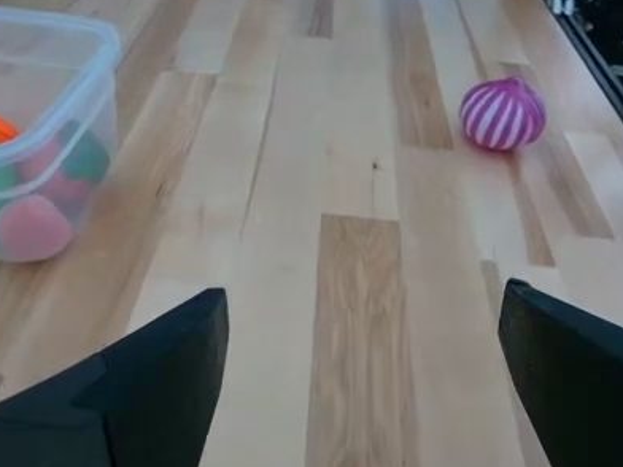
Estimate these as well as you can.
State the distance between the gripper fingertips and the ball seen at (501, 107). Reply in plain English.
The ball seen at (501, 107) sits 27.0 centimeters from the gripper's fingertips.

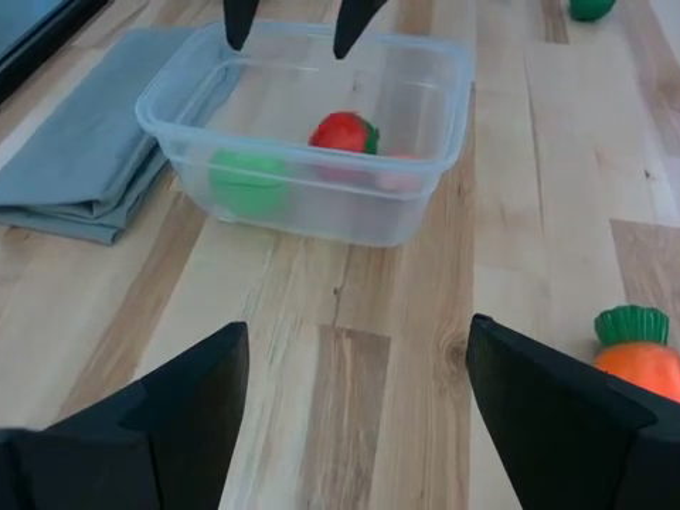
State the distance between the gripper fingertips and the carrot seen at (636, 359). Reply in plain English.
The carrot seen at (636, 359) sits 17.3 centimeters from the gripper's fingertips.

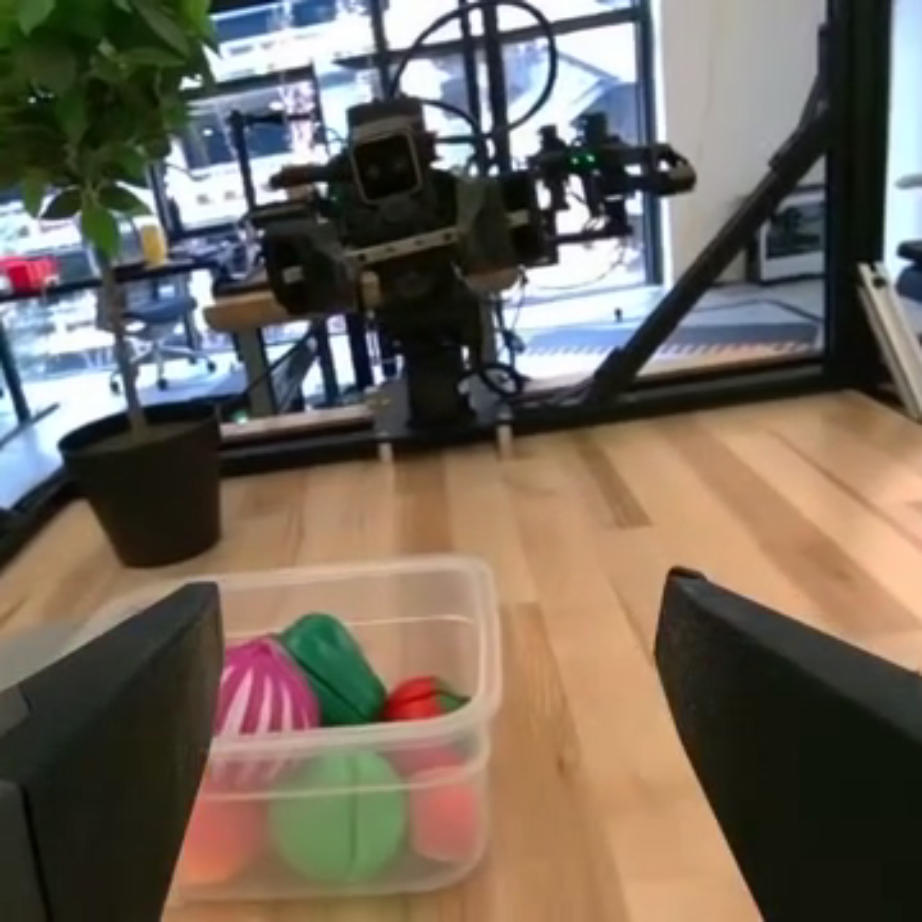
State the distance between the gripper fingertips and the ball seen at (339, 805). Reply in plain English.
The ball seen at (339, 805) sits 18.9 centimeters from the gripper's fingertips.

